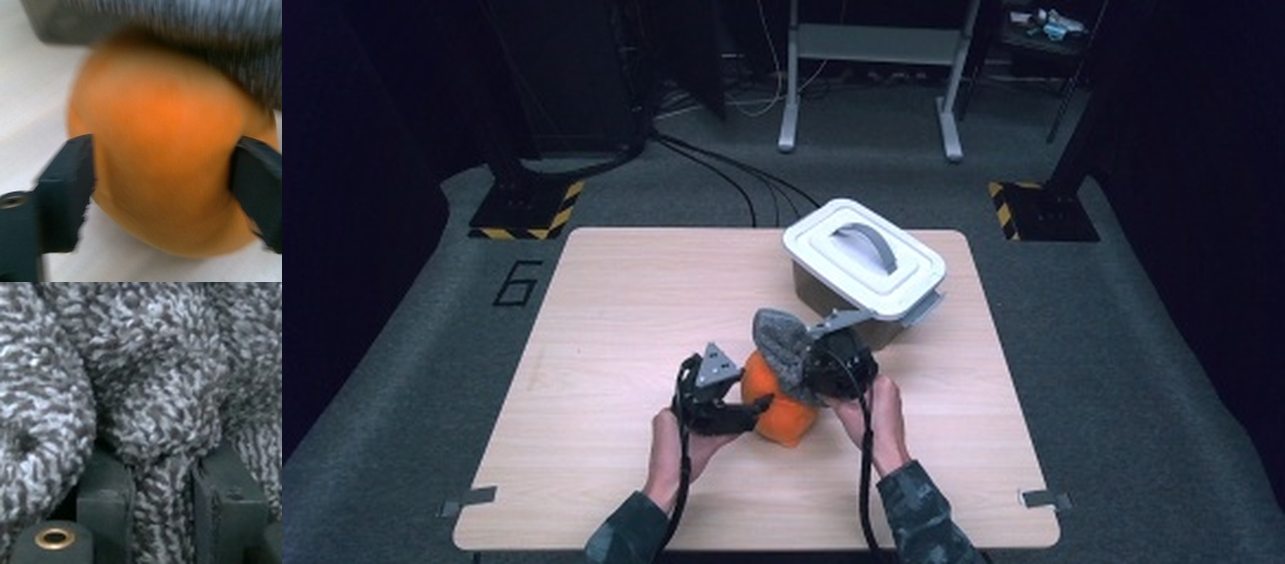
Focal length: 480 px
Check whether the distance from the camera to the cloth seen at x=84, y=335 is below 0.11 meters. yes
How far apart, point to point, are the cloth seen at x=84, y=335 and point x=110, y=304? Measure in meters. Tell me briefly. About 0.007 meters, straight-line.
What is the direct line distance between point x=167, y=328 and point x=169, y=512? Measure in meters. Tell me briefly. Around 0.033 meters.
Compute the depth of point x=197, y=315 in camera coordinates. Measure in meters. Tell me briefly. Approximately 0.086 meters.
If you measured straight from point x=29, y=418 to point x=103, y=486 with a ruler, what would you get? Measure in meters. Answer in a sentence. I get 0.017 meters.
